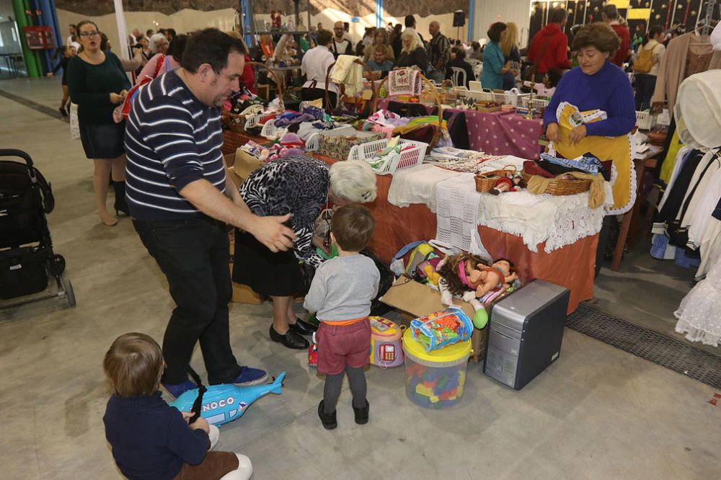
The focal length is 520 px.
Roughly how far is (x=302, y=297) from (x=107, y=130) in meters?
2.54

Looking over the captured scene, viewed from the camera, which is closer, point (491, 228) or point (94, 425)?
point (94, 425)

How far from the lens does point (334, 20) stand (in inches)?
766

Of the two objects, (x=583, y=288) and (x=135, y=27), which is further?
(x=135, y=27)

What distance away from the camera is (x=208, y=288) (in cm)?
226

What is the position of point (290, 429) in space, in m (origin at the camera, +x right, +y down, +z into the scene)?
(-0.33, 0.90, 2.44)

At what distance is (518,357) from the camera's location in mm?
2594

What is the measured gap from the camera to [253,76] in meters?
6.58

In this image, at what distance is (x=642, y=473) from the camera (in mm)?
2156

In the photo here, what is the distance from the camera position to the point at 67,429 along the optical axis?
2459 millimetres

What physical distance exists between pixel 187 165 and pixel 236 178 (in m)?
2.50

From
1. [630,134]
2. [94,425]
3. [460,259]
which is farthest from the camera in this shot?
[630,134]

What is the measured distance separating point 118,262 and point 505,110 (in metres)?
3.81

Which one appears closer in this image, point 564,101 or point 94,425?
point 94,425

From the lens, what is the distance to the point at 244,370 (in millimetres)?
2738

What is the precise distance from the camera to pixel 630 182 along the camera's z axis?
3354 millimetres

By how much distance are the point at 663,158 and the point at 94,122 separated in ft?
15.4

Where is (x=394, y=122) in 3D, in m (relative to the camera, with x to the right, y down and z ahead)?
(0.29, -0.99, 4.36)

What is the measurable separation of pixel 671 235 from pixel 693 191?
14.4 inches

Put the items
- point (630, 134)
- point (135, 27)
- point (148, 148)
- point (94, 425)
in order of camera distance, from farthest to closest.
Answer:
point (135, 27), point (630, 134), point (94, 425), point (148, 148)

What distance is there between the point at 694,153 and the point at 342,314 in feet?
9.32

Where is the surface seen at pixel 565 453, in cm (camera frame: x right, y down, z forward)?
(90, 94, 227)

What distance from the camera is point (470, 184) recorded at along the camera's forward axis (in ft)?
10.2
